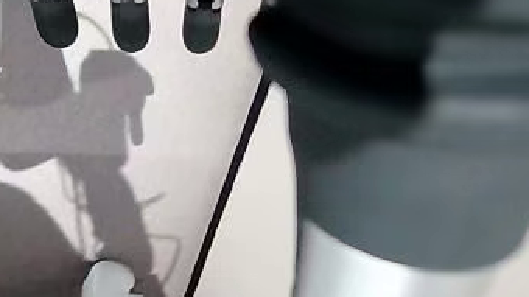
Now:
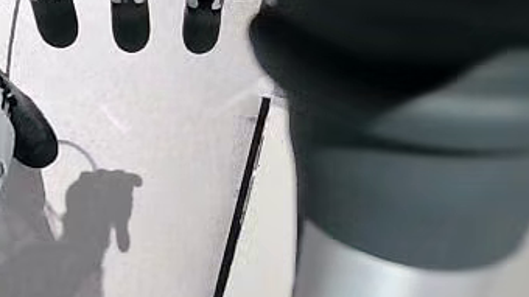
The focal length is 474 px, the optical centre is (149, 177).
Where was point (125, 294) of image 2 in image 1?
[149, 132]
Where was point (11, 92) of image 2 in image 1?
out of view
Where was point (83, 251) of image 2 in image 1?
[107, 83]
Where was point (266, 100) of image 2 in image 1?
out of view
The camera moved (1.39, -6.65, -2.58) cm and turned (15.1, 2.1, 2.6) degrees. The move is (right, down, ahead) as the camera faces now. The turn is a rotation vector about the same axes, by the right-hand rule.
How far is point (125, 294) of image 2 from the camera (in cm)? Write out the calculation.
In image 1: (149, 132)
Lens distortion: small
With the camera's turn undone = (149, 132) rotated by (-15.1, -2.1, -2.6) degrees = (132, 258)
Disparity in y = 258 - 294 = -36 px
Pixels from centre = 258 - 177 = 81 px
Depth = (focal length × move down - pixels from centre × move ahead) / disparity = (474 × (-6.65) - 81 × (-2.58)) / (-36) = (-3152.1 - (-208.98)) / (-36) = -2943.12 / (-36) = 81.8 cm
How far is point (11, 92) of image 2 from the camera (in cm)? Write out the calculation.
In image 1: out of view, so can't triangulate
Depth ≈ 67.0 cm
